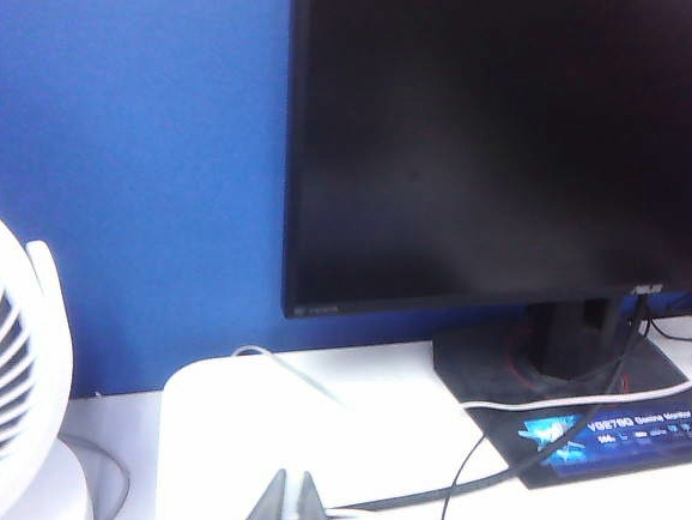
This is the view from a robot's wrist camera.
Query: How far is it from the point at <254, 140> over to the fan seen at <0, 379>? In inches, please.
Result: Roughly 10.6 inches
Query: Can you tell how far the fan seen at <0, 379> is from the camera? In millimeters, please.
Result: Roughly 286 millimeters
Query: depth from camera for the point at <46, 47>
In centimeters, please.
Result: Roughly 40.7 centimeters
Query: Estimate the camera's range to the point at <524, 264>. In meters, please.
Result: Roughly 0.420 meters
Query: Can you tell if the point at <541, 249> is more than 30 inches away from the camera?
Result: No
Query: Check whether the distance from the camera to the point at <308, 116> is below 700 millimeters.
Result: Yes
